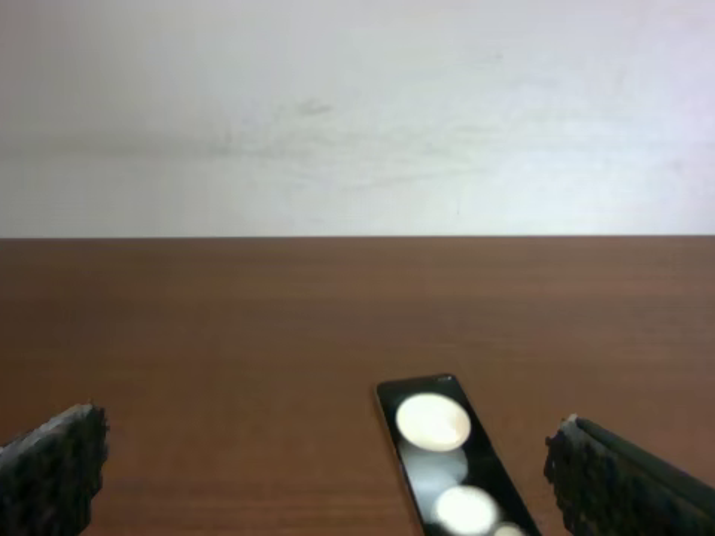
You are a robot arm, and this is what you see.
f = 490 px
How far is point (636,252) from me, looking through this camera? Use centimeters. Somewhere near 61.9 centimeters.
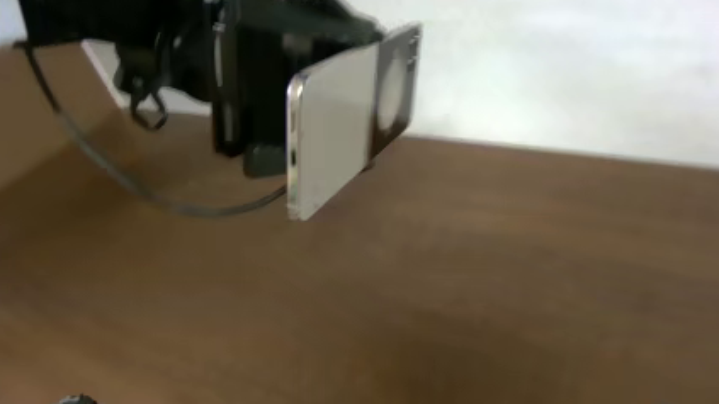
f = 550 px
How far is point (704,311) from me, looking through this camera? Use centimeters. Somewhere near 39.9 centimeters.
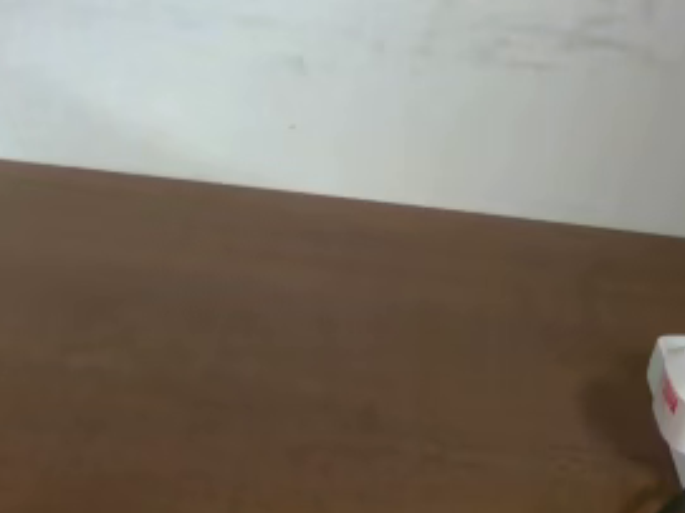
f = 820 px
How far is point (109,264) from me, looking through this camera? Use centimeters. Somewhere near 51.2 centimeters.
